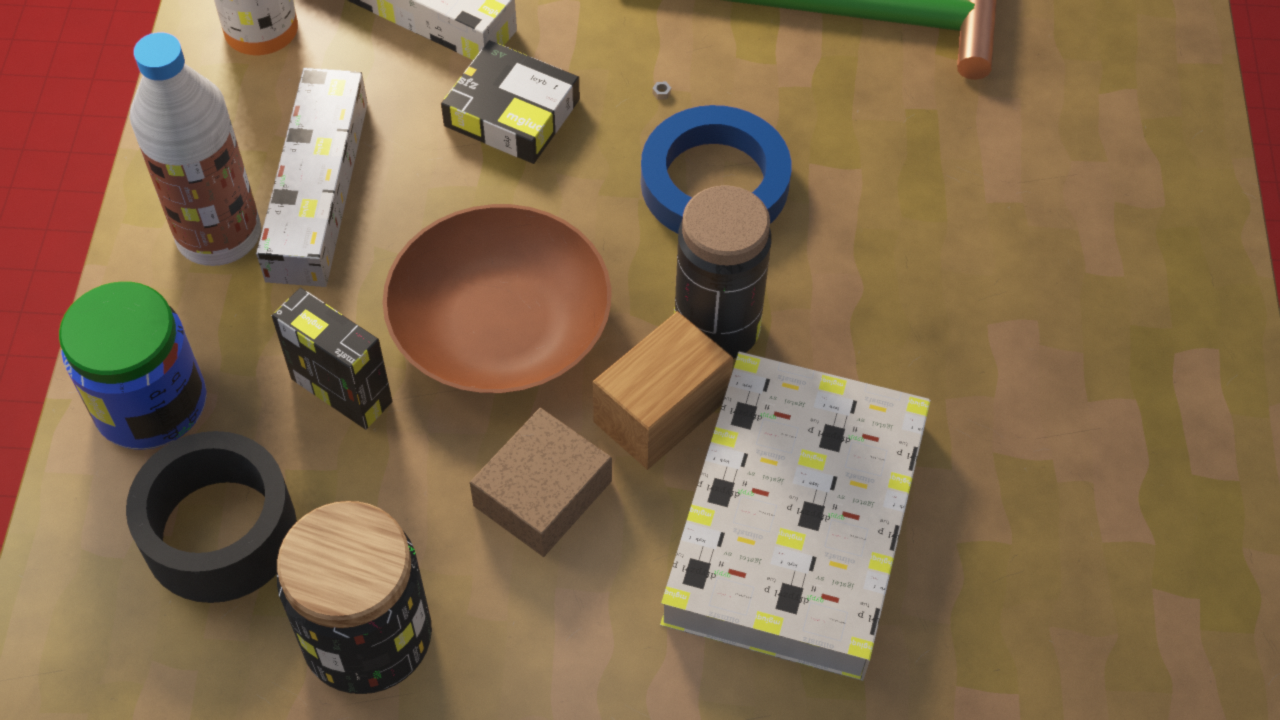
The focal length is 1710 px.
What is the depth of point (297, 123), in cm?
128.6
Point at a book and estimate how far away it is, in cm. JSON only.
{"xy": [797, 516], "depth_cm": 111.7}
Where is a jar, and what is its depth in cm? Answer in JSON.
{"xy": [354, 597], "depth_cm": 99.6}
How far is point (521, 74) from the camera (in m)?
1.326
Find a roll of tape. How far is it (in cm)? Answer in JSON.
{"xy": [712, 131], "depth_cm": 131.5}
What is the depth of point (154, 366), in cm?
110.9
